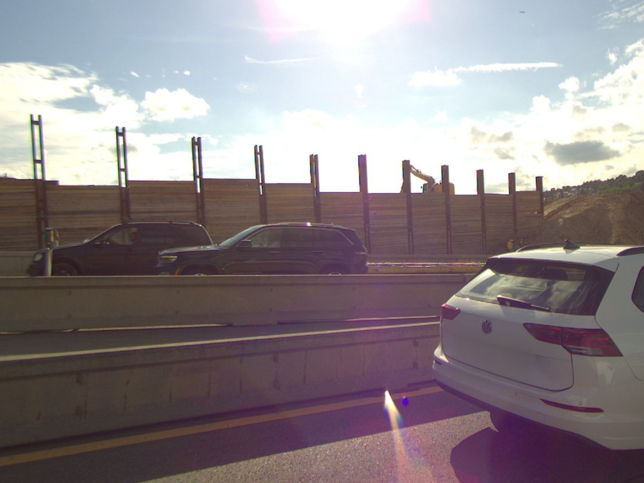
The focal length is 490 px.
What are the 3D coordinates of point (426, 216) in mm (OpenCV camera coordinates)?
(6533, -1478, 30298)

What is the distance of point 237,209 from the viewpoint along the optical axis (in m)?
24.9

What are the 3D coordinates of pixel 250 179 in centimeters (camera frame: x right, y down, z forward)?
(-351, -298, 2530)

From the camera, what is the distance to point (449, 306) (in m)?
3.14

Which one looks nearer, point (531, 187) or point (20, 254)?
point (20, 254)

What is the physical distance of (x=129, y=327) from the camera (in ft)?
26.0

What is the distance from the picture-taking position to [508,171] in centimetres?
3395

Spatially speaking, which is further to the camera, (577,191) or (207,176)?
(577,191)

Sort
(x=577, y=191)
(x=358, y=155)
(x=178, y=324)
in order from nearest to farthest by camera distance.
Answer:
(x=178, y=324), (x=358, y=155), (x=577, y=191)

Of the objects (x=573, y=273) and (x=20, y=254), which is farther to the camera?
(x=20, y=254)

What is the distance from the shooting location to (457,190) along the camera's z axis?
31495mm

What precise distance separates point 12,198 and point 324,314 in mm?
17459

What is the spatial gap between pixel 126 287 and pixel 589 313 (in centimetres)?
696

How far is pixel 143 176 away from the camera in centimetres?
2307

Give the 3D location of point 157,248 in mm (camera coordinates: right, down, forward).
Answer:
(-4314, 171, 13624)

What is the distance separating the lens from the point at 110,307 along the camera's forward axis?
798cm

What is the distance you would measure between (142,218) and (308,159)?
29.0 ft

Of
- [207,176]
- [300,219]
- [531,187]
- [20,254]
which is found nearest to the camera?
[20,254]

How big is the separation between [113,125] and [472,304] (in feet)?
74.0

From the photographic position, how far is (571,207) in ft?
109

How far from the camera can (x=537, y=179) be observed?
1391 inches

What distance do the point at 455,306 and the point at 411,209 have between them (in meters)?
27.2

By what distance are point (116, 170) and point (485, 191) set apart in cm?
2249
